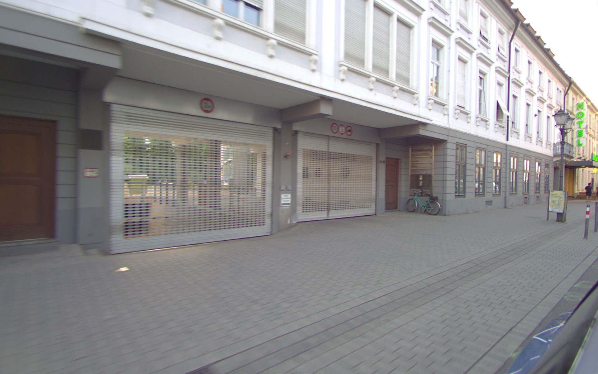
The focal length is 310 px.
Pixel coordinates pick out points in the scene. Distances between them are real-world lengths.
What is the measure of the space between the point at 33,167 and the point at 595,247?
12.6 m

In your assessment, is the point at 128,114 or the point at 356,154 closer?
the point at 128,114

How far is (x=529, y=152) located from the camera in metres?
21.8

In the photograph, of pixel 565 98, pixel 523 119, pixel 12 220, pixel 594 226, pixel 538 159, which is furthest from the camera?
pixel 565 98

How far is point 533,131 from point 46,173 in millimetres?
27671

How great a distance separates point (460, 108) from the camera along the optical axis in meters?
14.1

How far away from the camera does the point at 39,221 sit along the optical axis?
21.3 ft

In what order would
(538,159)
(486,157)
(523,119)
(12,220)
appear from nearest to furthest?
(12,220)
(486,157)
(523,119)
(538,159)

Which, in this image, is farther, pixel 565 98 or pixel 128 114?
pixel 565 98

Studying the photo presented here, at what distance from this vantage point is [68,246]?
6.38 metres

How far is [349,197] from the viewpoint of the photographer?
12.3m

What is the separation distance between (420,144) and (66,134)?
45.0 ft

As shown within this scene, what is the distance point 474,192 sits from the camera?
1559 cm

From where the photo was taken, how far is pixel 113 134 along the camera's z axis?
7.10 meters

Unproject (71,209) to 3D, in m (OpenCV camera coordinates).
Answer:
(-4.85, 0.54, 6.70)

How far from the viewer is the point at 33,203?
21.1 feet

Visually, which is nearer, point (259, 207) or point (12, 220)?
point (12, 220)

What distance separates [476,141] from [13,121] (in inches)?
692

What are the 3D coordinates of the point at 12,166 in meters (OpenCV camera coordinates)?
(-5.67, -0.32, 6.22)

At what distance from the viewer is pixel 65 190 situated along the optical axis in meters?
6.65

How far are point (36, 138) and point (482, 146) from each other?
59.5ft

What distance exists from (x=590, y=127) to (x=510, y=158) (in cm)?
2842

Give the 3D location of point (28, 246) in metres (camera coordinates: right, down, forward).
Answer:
(-5.35, 1.23, 6.20)
